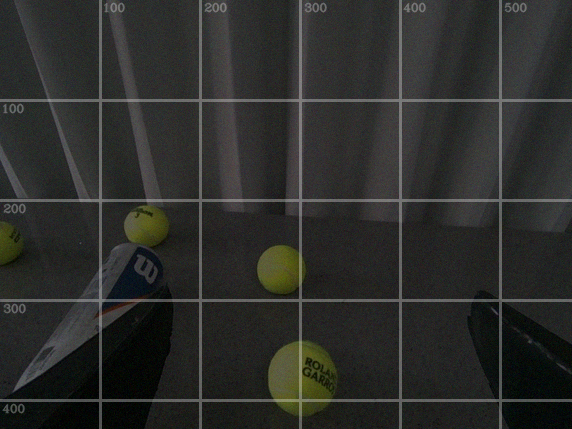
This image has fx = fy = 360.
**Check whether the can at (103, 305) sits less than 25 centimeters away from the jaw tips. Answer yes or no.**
no

